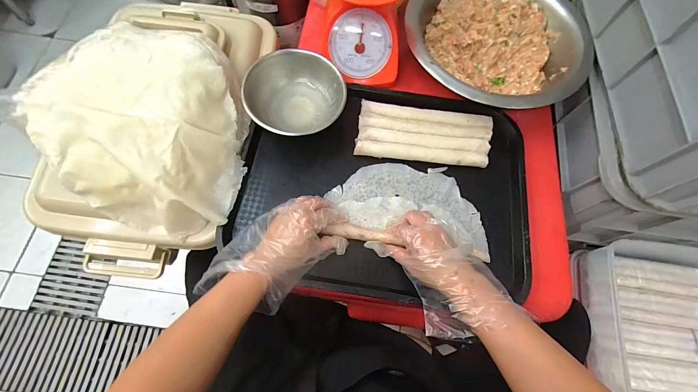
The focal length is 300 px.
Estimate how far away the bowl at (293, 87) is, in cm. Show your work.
Endpoints: (241, 92), (346, 92)
Physical size: about 16.9 cm
Size in the image = 346 - 241 = 105 px
Depth = focal length * physical size / size in the image = 300 * 16.9 / 105 = 48.3 cm
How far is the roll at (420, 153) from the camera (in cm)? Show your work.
Endpoints: (354, 147), (487, 160)
Physical size: about 21.6 cm
Size in the image = sqrt((487 - 354)^2 + (160 - 147)^2) = 134 px
Depth = focal length * physical size / size in the image = 300 * 21.6 / 134 = 48.4 cm
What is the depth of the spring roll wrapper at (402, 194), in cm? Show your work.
Endpoints: (323, 196), (487, 244)
Physical size: about 26.2 cm
Size in the image = sqrt((487 - 323)^2 + (244 - 196)^2) = 171 px
Depth = focal length * physical size / size in the image = 300 * 26.2 / 171 = 46.0 cm
